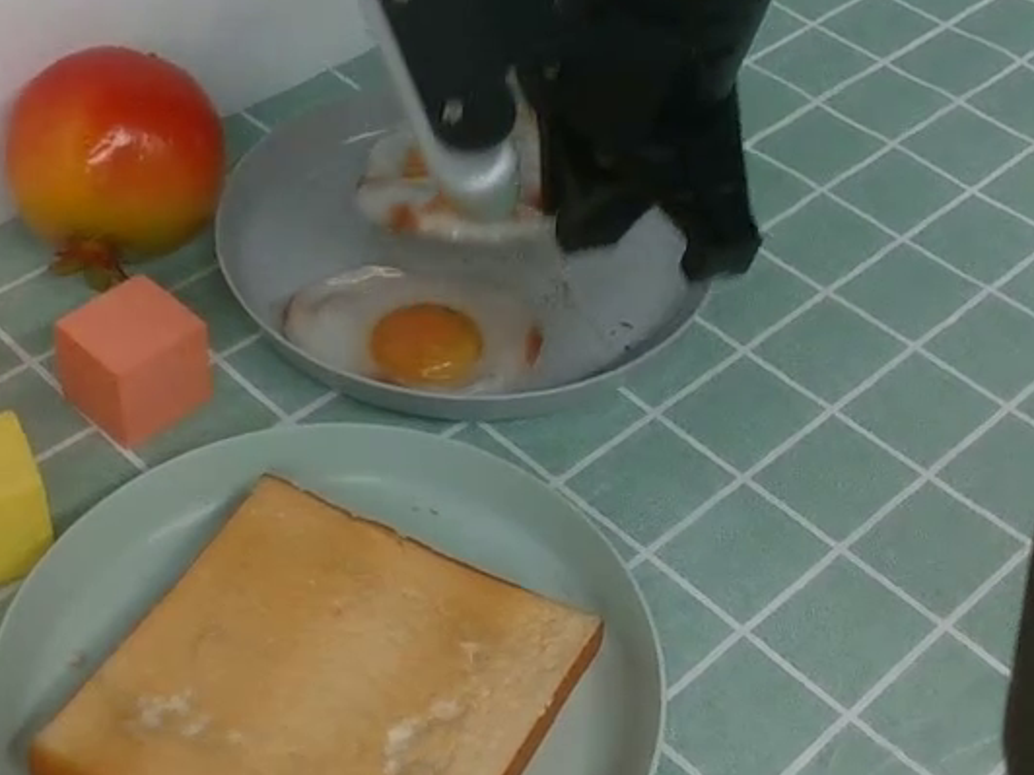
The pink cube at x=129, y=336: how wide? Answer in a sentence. My estimate is 5.5 centimetres.
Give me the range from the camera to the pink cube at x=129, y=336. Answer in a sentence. I'd estimate 57.5 centimetres.
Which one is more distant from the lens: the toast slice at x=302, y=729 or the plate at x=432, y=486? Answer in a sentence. My answer is the plate.
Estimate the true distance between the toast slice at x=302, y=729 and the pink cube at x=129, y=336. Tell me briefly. About 15.6 centimetres apart.
